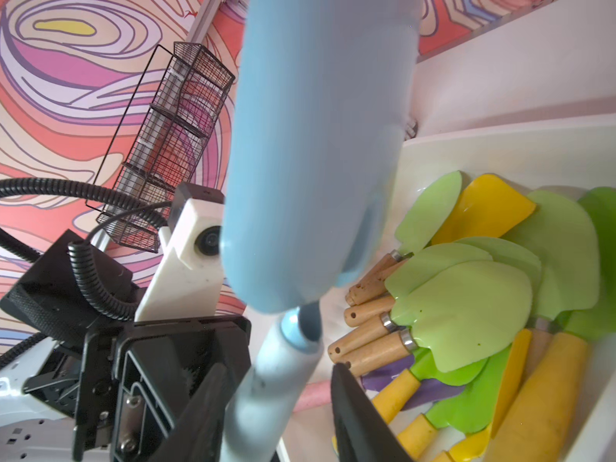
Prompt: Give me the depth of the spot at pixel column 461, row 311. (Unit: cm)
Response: about 25.0 centimetres

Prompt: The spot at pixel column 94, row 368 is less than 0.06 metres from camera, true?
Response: no

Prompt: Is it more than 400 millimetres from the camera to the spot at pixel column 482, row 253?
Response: no

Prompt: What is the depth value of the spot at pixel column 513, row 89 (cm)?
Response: about 34.1 centimetres

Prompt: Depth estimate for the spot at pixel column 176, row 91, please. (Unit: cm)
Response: about 52.5 centimetres

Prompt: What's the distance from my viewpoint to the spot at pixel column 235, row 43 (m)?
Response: about 0.573 metres

